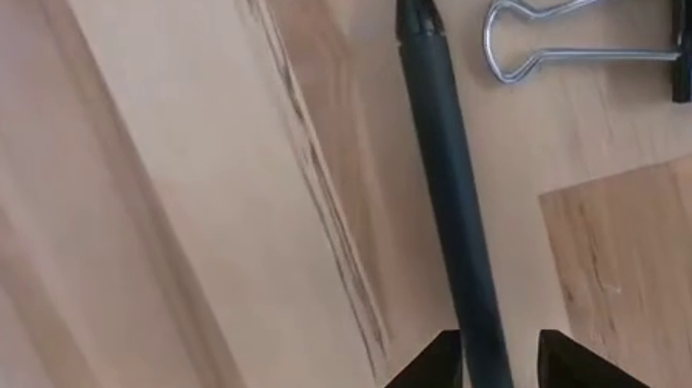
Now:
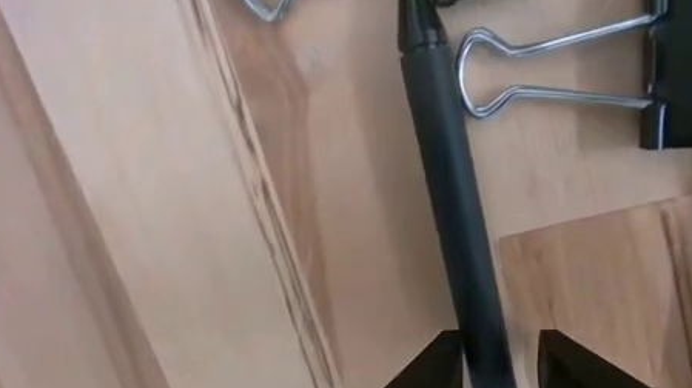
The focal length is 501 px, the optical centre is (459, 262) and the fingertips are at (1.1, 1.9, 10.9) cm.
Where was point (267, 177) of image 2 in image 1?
[315, 143]
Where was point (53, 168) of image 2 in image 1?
[118, 145]
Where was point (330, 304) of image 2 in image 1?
[377, 265]
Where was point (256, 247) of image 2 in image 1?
[307, 213]
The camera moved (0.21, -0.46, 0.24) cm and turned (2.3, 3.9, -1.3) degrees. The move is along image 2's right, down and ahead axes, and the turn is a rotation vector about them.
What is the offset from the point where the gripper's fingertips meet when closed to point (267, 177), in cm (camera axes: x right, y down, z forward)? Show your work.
Match in image 1: (315, 143)
Lens distortion: small
Without the rotation = (315, 143) rotated by (-2.3, -3.9, 1.3) degrees = (281, 158)
Disparity in y = 158 - 177 = -19 px
Pixels from centre = 158 - 262 = -104 px
Depth = (focal length * move down - pixels from centre * move ahead) / disparity = (501 * (-0.46) - (-104) * 0.24) / (-19) = (-230.46 - (-24.96)) / (-19) = -205.5 / (-19) = 10.8 cm
Right of the camera = (x - centre x) * depth / focal length = (267 - 459) * 10.8 / 501 = -4.1 cm
Down from the camera = (y - centre y) * depth / focal length = (177 - 262) * 10.8 / 501 = -1.8 cm
Offset = (right, down, depth) - fingertips = (-4.1, -1.8, 10.8) - (1.1, 1.9, 10.9) = (-5.2, -3.7, -0.1) cm
Would closing now pinch that exact spot? no
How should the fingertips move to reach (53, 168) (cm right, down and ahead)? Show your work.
Match in image 1: (118, 145)
Lens distortion: small
Without the rotation = (118, 145) rotated by (-2.3, -3.9, 1.3) degrees = (72, 152)
Disparity in x = 72 - 53 = 19 px
Pixels from centre = 72 - 459 = -387 px
Depth = (focal length * move right - pixels from centre * move ahead) / disparity = (501 * 0.21 - (-387) * 0.24) / 19 = (105.21 - (-92.88)) / 19 = 198.09 / 19 = 10.4 cm
Right of the camera ~ -8.6 cm
Down from the camera ~ -2.0 cm
Offset = (right, down, depth) - fingertips = (-8.6, -2.0, 10.4) - (1.1, 1.9, 10.9) = (-9.7, -3.9, -0.5) cm
Would closing now pinch that exact spot? no
